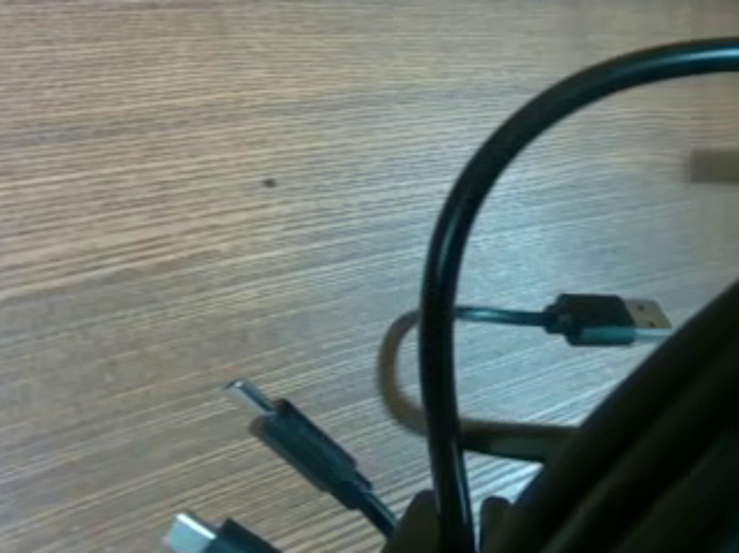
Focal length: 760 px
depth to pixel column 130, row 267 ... 30.5 cm
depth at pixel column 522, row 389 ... 39.2 cm
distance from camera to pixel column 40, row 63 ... 29.2 cm
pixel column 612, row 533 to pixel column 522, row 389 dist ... 33.8 cm
